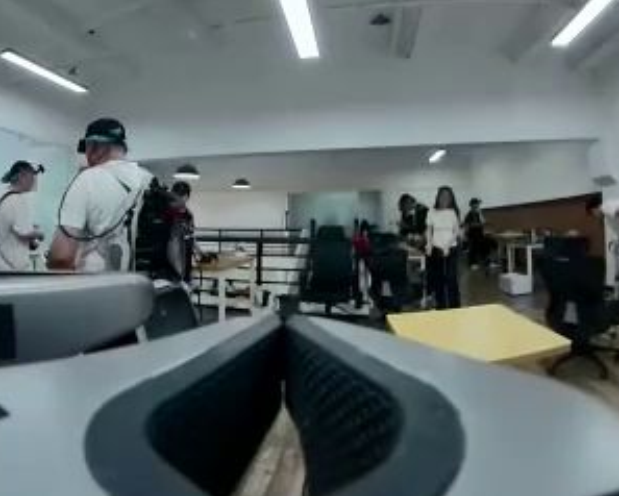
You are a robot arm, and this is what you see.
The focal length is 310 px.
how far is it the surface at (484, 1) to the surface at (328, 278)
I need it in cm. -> 331 centimeters
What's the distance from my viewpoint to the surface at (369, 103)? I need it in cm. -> 381 centimeters
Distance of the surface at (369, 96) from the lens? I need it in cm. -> 380 centimeters
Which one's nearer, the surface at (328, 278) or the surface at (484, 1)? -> the surface at (484, 1)
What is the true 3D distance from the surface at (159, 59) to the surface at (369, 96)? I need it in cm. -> 342 centimeters
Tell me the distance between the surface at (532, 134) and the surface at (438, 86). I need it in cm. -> 146 centimeters
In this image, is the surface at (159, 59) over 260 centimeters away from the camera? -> yes
